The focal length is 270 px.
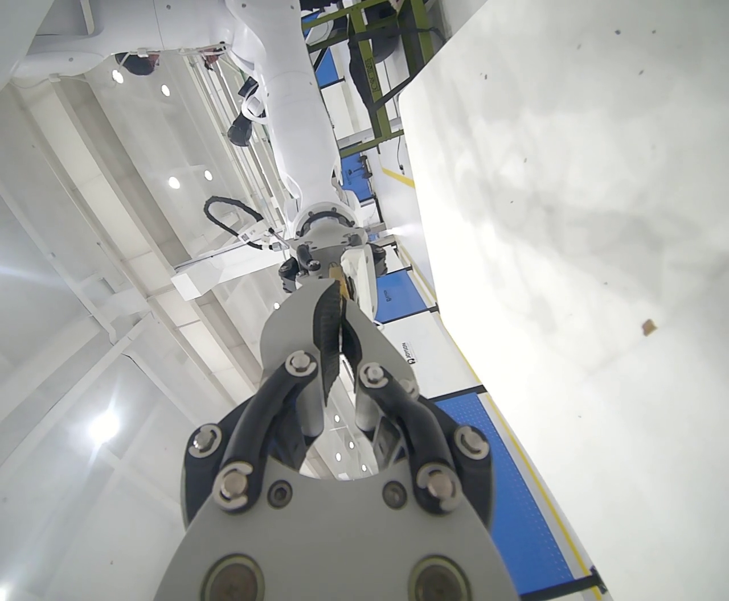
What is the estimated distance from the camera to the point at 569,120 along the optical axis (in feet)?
0.590

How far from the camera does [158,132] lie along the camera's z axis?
3642 millimetres

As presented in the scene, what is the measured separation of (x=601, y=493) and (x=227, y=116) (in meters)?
5.439

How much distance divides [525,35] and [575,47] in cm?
5.4

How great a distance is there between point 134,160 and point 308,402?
453.0 cm

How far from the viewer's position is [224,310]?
4.263 metres

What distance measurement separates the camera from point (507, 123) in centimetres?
25.0

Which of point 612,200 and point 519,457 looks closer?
point 612,200

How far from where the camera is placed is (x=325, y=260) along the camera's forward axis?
0.721 ft

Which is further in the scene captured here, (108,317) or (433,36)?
(108,317)

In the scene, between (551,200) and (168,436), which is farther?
(168,436)

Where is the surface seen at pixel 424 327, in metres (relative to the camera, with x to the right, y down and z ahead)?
(1.028, 0.307, 3.524)

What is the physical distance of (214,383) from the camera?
4.026 metres

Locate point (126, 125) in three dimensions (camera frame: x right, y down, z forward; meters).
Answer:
(-2.735, -2.242, 3.199)

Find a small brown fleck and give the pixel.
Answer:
(648, 328)

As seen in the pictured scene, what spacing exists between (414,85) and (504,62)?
0.274 m

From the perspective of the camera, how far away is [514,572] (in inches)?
56.96

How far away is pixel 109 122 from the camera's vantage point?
3.016 metres
